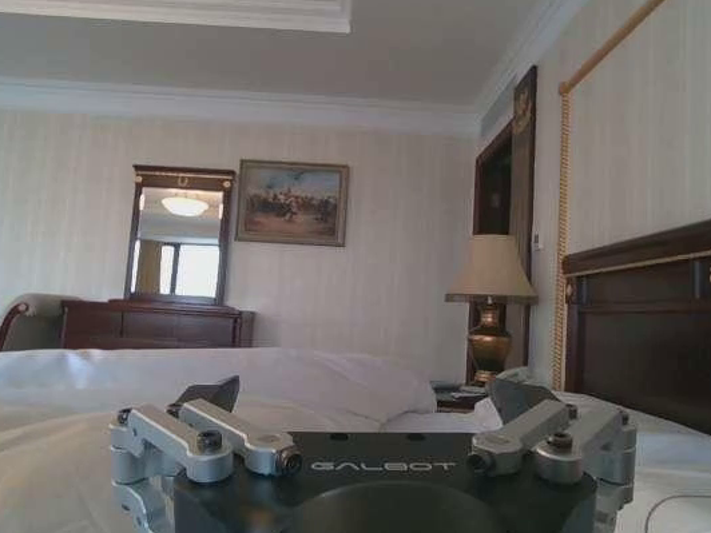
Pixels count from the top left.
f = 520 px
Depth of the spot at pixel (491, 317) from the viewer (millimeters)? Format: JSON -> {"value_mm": 2467}
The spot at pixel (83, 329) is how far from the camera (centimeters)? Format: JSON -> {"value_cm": 319.1}
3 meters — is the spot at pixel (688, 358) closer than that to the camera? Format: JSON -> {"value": true}
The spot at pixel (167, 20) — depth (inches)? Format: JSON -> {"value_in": 112.6}
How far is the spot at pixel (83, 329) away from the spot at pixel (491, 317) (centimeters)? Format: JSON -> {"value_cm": 243.6}
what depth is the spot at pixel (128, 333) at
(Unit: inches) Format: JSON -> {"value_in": 125.9}
